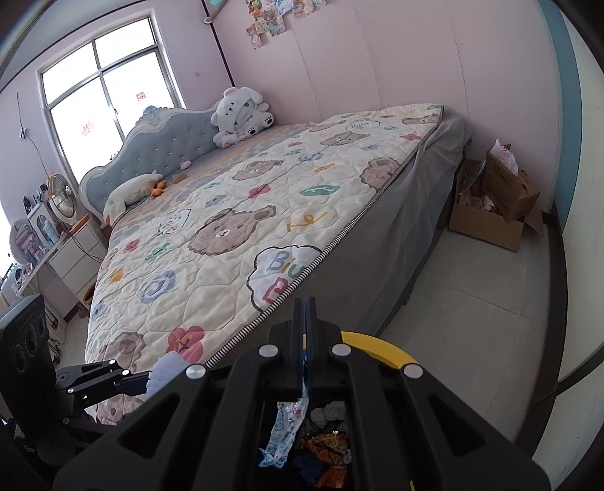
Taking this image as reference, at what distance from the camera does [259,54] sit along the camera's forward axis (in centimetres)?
167.0

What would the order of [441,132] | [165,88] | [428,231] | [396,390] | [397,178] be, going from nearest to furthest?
1. [396,390]
2. [397,178]
3. [428,231]
4. [441,132]
5. [165,88]

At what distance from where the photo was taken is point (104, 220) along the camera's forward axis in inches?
55.89

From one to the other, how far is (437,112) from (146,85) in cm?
278.3

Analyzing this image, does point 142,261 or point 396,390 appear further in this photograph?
point 142,261

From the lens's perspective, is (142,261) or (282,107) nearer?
(142,261)

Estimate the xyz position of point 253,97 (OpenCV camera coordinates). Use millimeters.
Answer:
(-499, -1459, 1919)

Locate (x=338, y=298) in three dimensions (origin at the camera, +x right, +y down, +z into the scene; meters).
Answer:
(0.066, 0.101, 0.430)

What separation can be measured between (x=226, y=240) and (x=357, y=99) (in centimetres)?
152.0

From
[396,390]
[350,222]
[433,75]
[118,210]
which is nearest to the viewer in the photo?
[396,390]

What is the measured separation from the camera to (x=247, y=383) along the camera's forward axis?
0.207ft

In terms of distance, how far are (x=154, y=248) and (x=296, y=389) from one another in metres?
0.719

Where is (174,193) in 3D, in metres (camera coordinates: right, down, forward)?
(-0.800, -0.323, 1.254)

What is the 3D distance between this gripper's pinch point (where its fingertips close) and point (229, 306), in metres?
0.252

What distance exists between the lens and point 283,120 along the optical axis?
2.108 metres

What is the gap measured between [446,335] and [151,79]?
3.289 meters

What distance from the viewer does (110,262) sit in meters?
0.637

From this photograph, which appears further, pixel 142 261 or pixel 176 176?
pixel 176 176

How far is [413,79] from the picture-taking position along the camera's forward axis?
103.8 cm

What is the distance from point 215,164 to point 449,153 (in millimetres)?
1496

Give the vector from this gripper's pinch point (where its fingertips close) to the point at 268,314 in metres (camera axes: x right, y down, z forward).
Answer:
(-0.053, 0.065, 0.199)

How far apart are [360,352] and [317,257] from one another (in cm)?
30.7

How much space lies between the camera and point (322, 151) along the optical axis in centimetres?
88.5

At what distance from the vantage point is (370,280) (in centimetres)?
49.2

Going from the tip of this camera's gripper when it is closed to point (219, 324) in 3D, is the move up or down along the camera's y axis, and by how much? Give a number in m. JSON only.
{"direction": "down", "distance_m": 0.084}

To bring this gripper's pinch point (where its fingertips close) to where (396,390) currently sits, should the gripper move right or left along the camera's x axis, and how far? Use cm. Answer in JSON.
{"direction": "right", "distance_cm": 3.2}

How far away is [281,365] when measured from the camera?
7.8 cm
